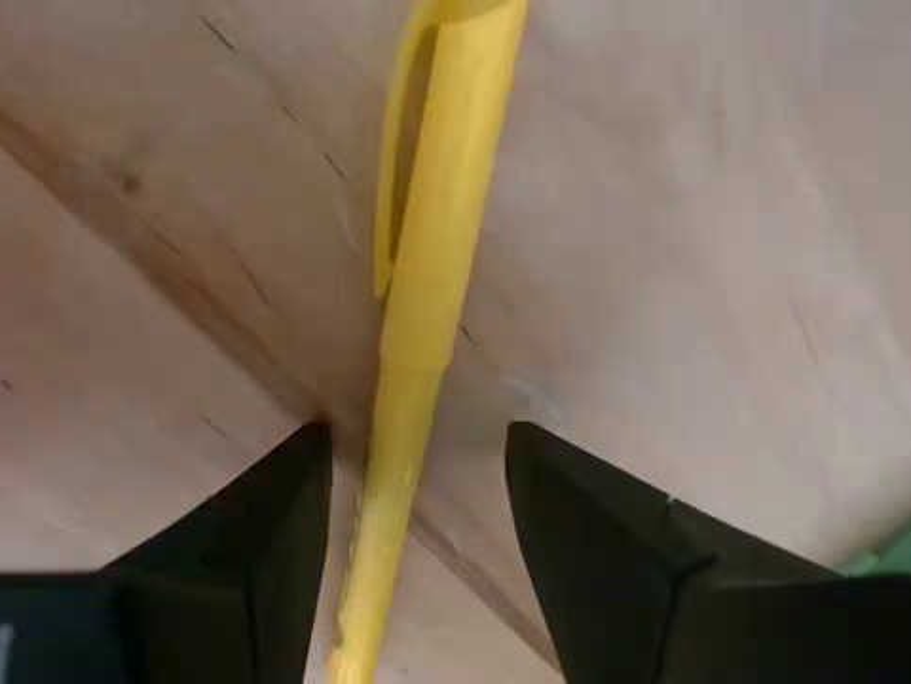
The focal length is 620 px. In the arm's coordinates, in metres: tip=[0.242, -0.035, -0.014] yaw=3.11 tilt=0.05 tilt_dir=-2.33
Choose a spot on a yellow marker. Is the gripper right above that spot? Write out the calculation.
Yellow marker: pixel (424, 274)
Where the gripper would land: (424, 454)
Offset right in the image ≈ -0.001 m
Offset up in the image ≈ 0.034 m
Image right, in the arm's axes = (cos(yaw), sin(yaw)) = (cos(3.11), sin(3.11)) = (-1.000, 0.032)
Image up, in the arm's axes = (-sin(yaw), cos(yaw)) = (-0.032, -1.000)
Move = offset right × image right + offset up × image up = -0.001 × (-1.000, 0.032) + 0.034 × (-0.032, -1.000) = (0.000, -0.034) m
Target = tip + move = (0.242, -0.035) + (0.000, -0.034) = (0.242, -0.069) m
Length of the move = √(0.000² + (-0.034)²) = 0.034 m
Lined up (within 0.02 m)? 0.034 ≥ 0.02, so no
